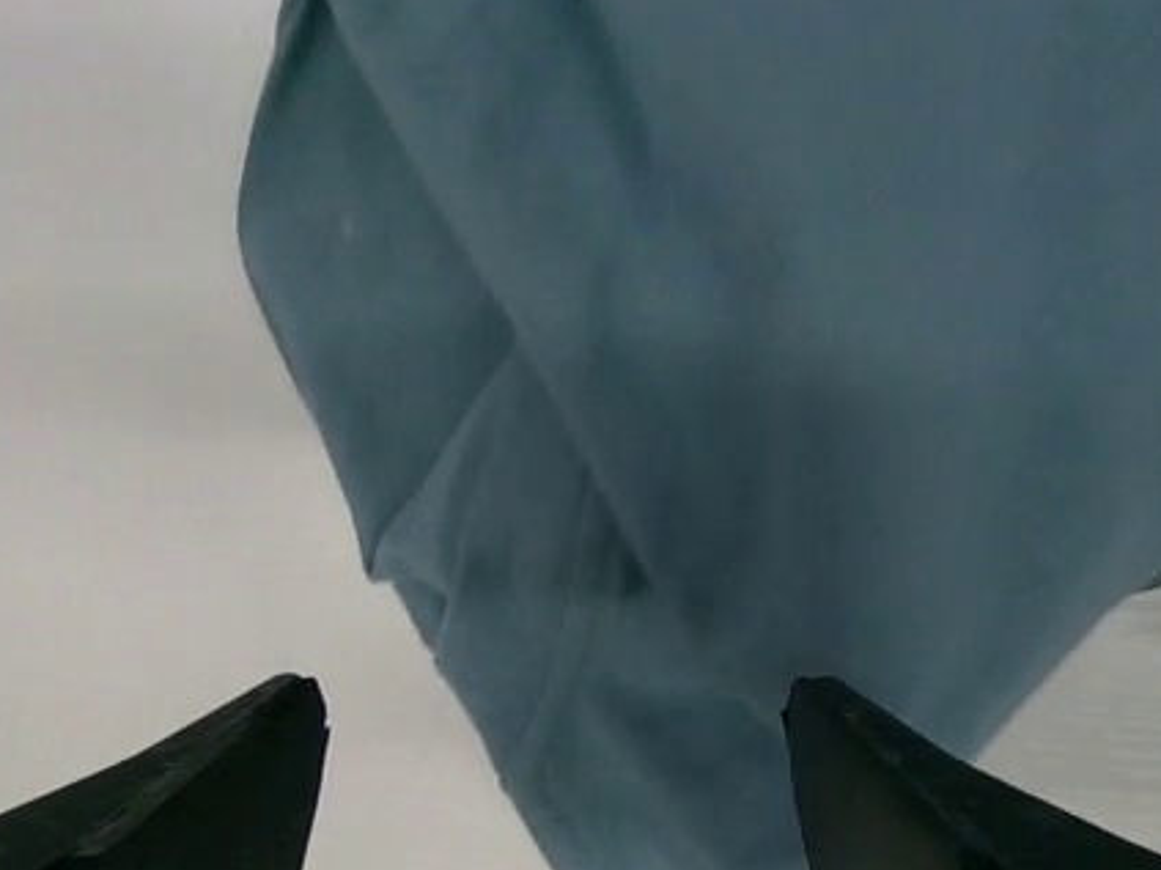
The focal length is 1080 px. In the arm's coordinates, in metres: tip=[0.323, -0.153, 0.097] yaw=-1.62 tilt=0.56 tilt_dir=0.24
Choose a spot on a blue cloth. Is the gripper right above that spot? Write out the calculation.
Blue cloth: pixel (816, 289)
Spot straight below the gripper: (599, 586)
Offset right in the image ≈ 0.035 m
Offset up in the image ≈ 0.051 m
Image right, in the arm's axes = (cos(yaw), sin(yaw)) = (cos(-1.62), sin(-1.62)) = (-0.049, -0.999)
Image up, in the arm's axes = (-sin(yaw), cos(yaw)) = (0.999, -0.049)
Move = offset right × image right + offset up × image up = 0.035 × (-0.049, -0.999) + 0.051 × (0.999, -0.049) = (0.049, -0.037) m
New position = tip + move = (0.323, -0.153) + (0.049, -0.037) = (0.372, -0.190) m
Length of the move = √(0.049² + (-0.037)²) = 0.061 m
Lined up (within 0.02 m)? 0.061 ≥ 0.02, so no
